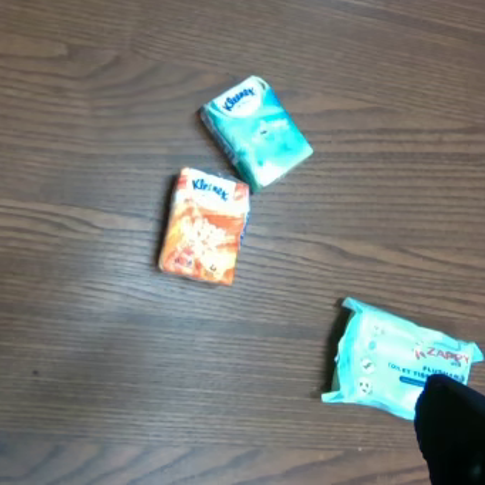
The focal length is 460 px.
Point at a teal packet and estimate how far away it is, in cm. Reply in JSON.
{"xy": [391, 352], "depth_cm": 34.4}
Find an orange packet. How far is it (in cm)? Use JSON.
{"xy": [209, 209], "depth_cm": 31.9}
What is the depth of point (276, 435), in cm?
34.1
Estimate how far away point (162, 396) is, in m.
0.326
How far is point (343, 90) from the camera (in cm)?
39.2
